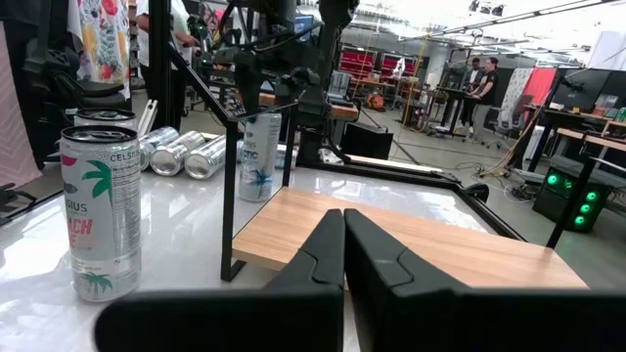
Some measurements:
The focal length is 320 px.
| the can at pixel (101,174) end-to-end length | 0.162 meters |
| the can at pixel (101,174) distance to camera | 0.252 meters |
